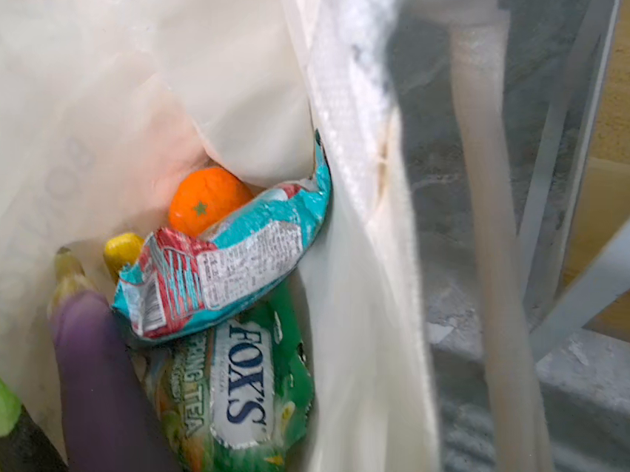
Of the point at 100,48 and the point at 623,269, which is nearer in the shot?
the point at 623,269

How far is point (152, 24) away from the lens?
0.516 feet

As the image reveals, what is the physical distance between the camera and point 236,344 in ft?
0.665

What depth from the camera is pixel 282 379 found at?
193mm

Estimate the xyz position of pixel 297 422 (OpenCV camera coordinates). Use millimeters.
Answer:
(-7, 64, 182)

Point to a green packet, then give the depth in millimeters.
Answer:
(238,414), 192 millimeters

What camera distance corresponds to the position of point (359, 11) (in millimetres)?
87

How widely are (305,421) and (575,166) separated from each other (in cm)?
14.0

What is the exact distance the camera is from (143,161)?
0.786 feet

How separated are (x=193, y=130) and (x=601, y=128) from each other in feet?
0.572

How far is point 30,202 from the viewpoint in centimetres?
21.3

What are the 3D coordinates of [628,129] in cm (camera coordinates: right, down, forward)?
(11.7, -3.8, 20.8)

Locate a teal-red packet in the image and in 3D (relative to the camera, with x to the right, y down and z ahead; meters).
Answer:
[230, 268], at (-0.035, 0.012, 0.199)

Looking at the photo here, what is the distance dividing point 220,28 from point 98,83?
74 mm

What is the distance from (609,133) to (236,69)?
0.473ft

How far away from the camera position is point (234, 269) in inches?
7.84

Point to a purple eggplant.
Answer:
(130, 460)

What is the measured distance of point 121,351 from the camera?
19.6 centimetres
